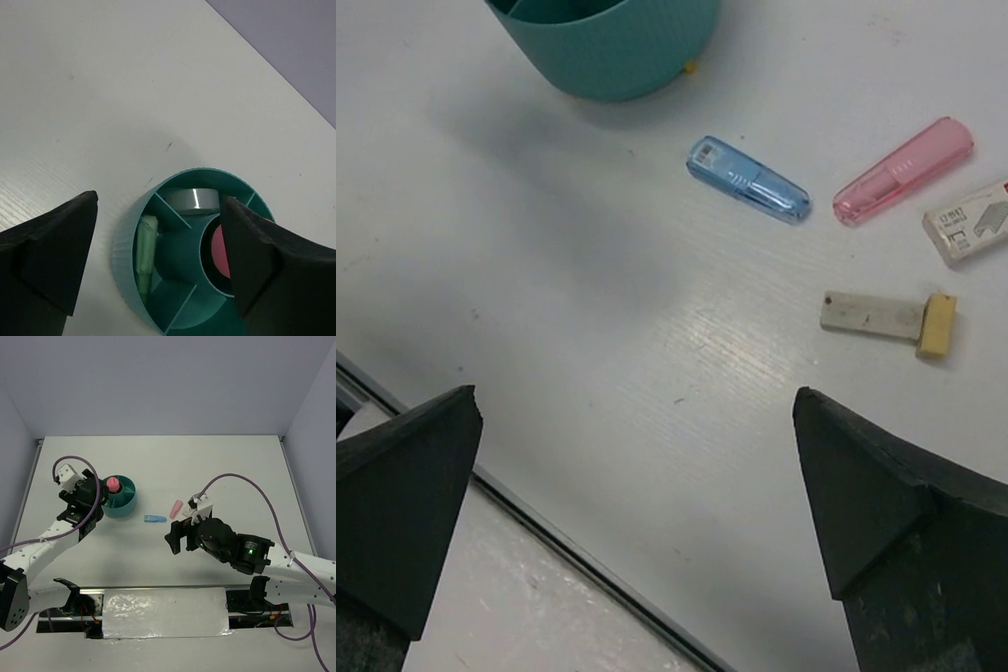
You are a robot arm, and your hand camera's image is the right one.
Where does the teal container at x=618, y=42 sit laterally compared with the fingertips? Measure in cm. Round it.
Left by 2 centimeters
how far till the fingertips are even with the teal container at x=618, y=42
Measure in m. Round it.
Approx. 0.26 meters
